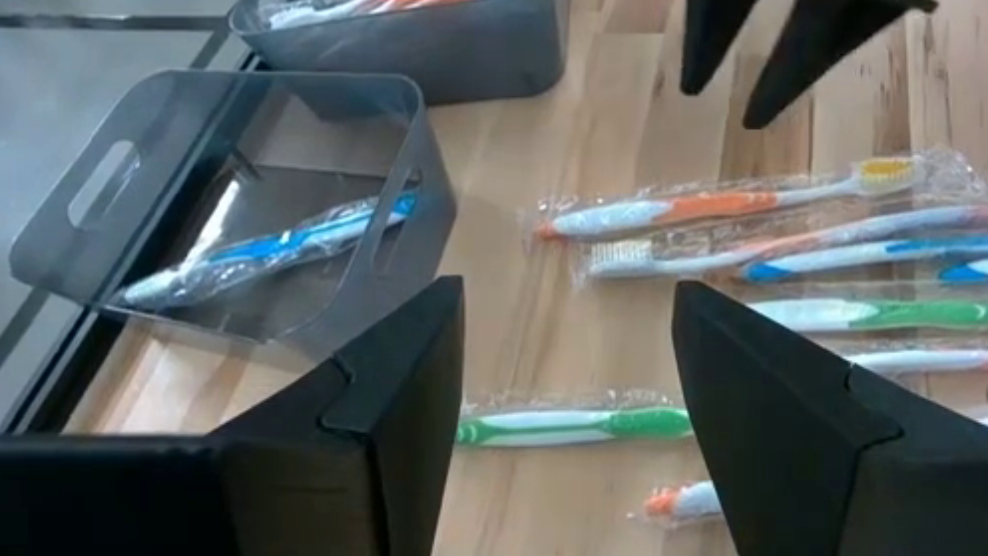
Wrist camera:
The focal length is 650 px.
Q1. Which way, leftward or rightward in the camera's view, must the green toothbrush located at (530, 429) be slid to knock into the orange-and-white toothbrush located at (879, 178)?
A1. Rightward

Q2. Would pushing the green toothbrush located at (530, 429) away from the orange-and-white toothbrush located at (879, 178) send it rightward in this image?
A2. No

